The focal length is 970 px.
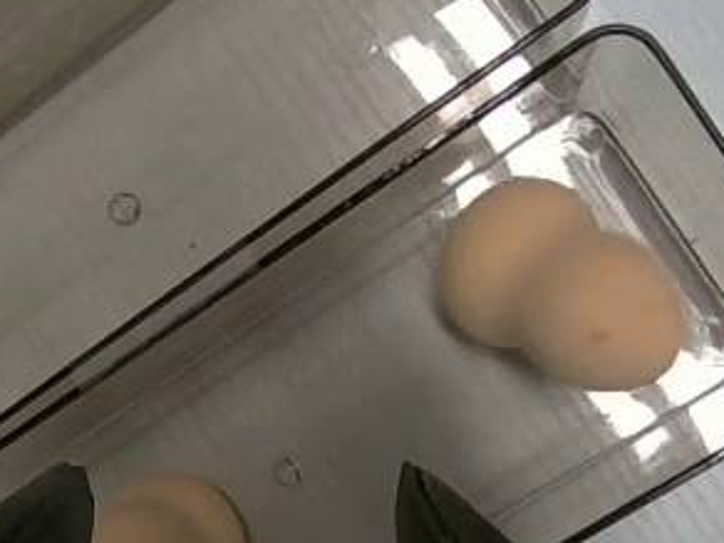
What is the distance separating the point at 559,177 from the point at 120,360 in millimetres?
115

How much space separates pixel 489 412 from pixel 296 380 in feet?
0.16

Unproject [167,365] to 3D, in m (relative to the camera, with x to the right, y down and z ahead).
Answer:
(-0.051, 0.025, 0.250)

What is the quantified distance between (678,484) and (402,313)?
7.7 cm

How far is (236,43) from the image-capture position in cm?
25.3

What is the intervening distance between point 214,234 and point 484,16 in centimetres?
8.5

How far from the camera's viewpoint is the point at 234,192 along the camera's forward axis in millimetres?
251

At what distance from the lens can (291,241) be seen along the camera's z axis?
0.19 meters

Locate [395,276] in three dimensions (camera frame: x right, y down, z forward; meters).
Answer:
(0.008, 0.002, 0.245)

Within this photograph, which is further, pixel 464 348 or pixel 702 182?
pixel 464 348

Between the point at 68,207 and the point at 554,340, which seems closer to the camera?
the point at 554,340

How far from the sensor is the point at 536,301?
7.64 inches

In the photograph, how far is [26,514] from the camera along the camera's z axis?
11.5 cm

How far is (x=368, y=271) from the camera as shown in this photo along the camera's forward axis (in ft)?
0.81

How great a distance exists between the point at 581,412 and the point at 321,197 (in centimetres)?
9.3

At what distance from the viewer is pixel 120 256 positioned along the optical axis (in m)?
0.25

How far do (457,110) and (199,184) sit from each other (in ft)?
0.29

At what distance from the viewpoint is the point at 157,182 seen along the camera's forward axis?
25.3cm

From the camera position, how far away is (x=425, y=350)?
0.24 metres

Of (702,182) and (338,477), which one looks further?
(338,477)

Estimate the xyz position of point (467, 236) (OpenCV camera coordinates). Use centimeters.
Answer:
(2.2, -0.7, 21.3)
